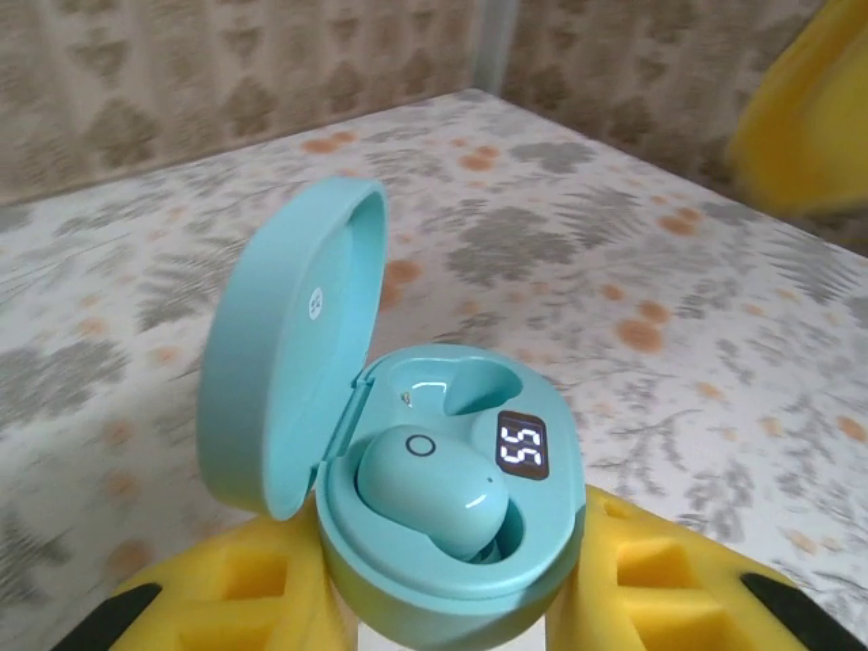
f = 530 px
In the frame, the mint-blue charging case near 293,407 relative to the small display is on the left.
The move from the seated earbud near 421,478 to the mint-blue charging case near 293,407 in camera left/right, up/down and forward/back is 18 mm to the left, 8 mm up and 6 mm forward.
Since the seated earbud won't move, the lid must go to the right in the image to meet it.
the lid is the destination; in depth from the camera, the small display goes closer
